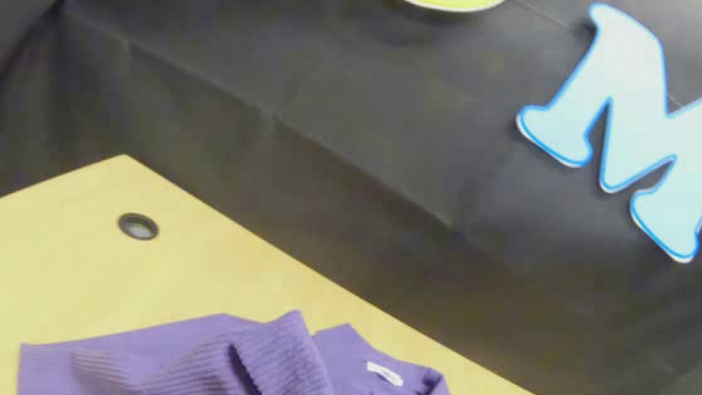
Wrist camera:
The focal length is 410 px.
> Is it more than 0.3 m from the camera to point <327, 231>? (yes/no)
Yes
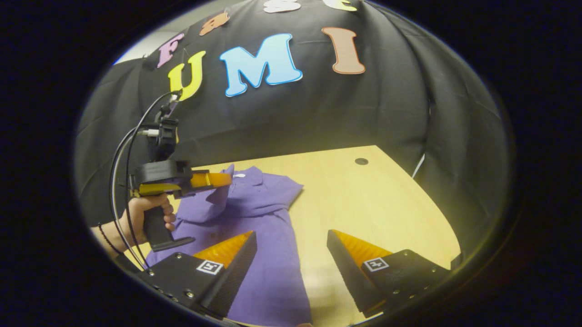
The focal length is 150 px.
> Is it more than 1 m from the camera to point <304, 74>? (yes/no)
No
